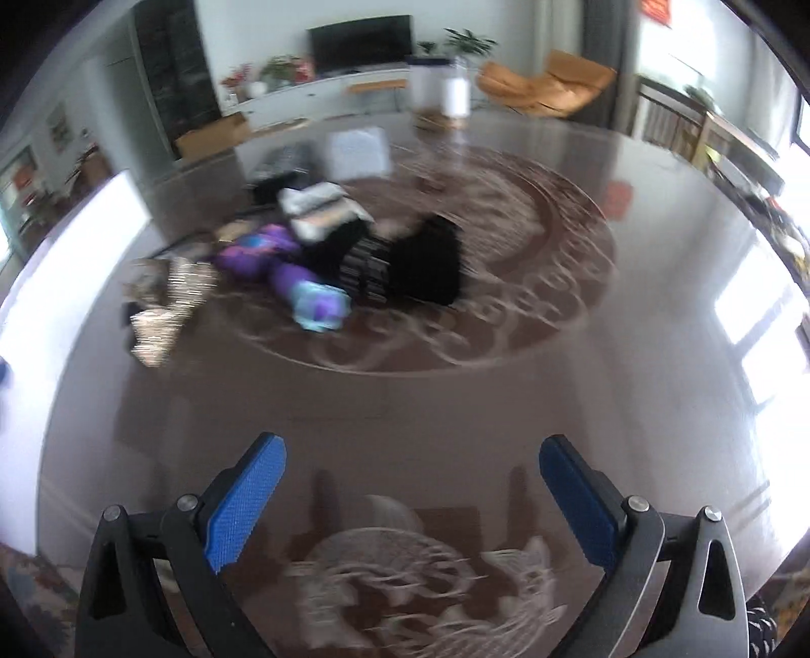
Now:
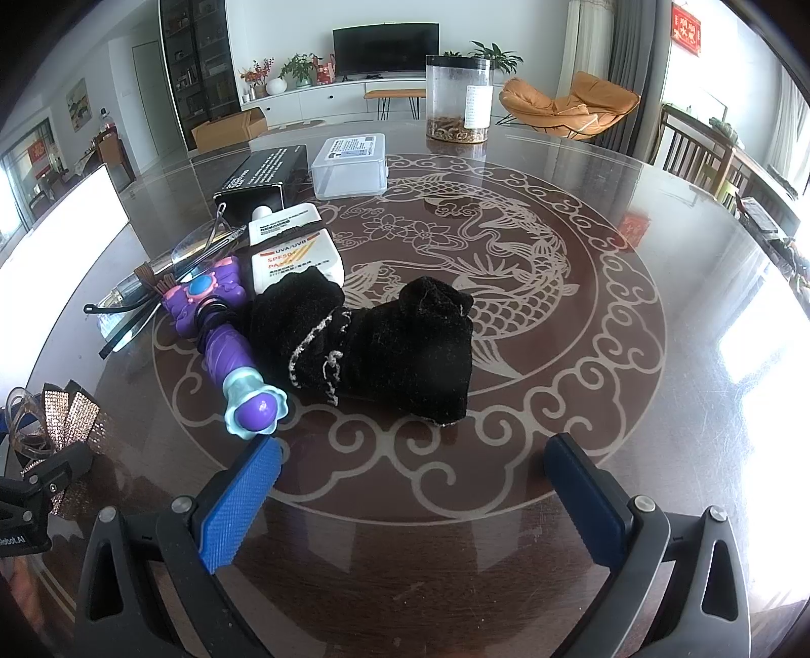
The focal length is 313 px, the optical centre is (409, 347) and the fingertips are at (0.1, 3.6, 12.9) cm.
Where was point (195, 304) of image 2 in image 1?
[255, 254]
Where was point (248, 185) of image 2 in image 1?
[275, 174]
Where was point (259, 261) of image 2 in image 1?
[299, 223]
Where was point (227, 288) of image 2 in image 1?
[280, 241]
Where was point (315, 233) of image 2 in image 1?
[341, 202]
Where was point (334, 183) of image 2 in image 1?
[343, 168]
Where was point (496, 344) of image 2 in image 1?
[482, 263]
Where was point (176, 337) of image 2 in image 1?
[231, 286]
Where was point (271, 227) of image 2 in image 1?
[301, 200]
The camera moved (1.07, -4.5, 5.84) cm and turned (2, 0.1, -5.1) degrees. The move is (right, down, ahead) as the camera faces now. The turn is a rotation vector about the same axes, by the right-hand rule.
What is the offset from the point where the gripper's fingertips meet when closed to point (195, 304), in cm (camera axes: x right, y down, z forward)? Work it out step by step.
Match in image 1: (255, 254)
Lens distortion: too large to triangulate
Estimated depth ≈ 13.8 cm
Right of the camera ≈ -11.5 cm
Down from the camera ≈ -2.3 cm
From the fingertips = (right, down, depth) - fingertips = (-11.5, -2.3, 13.8) - (0.1, 3.6, 12.9) = (-11.6, -5.9, 0.9) cm
Would the fingertips close on that exact spot? no
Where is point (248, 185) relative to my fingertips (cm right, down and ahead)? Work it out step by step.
Match in image 1: (275, 174)
Lens distortion: too large to triangulate
Estimated depth ≈ 19.2 cm
Right of the camera ≈ -12.3 cm
Down from the camera ≈ -12.4 cm
From the fingertips = (right, down, depth) - fingertips = (-12.3, -12.4, 19.2) - (0.1, 3.6, 12.9) = (-12.4, -16.0, 6.3) cm
Would the fingertips close on that exact spot? no
